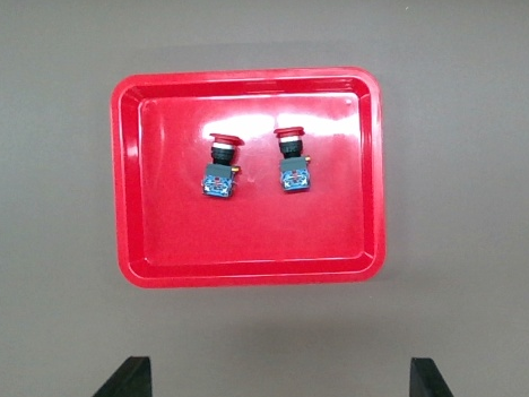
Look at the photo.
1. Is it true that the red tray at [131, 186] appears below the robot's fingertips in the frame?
No.
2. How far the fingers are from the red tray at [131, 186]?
Around 44.7 centimetres to the red tray at [131, 186].
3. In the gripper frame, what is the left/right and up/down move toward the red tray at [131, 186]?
Move the gripper 21.4 centimetres to the left and 4.8 centimetres up.
